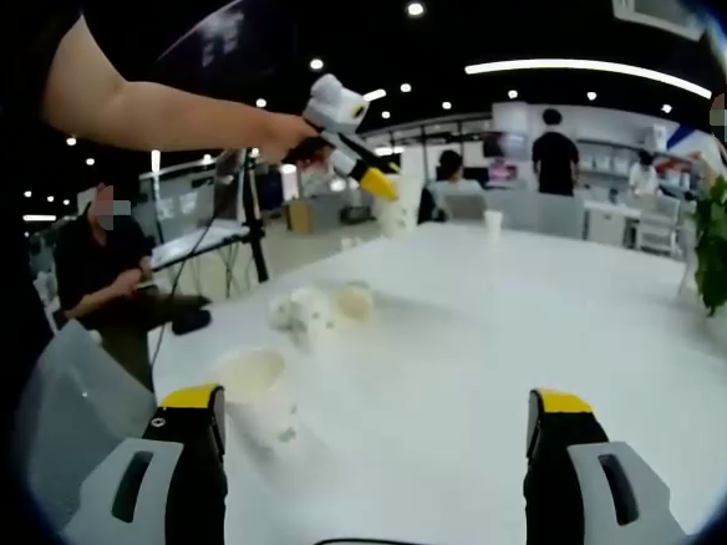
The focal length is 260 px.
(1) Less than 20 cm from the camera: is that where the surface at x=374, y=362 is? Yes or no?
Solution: no
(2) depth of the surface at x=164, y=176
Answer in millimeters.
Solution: 4729
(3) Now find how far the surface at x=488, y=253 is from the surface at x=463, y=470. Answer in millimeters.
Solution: 665
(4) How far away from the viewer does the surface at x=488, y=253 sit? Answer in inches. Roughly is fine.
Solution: 28
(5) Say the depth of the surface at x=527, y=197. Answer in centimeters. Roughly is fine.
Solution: 93
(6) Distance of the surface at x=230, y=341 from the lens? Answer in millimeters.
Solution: 408
